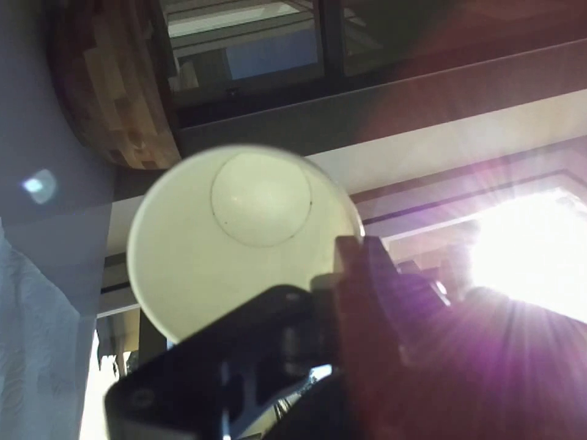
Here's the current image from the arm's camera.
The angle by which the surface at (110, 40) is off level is 78 deg.
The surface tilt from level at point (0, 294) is 1 deg.
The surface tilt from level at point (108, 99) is 71 deg.
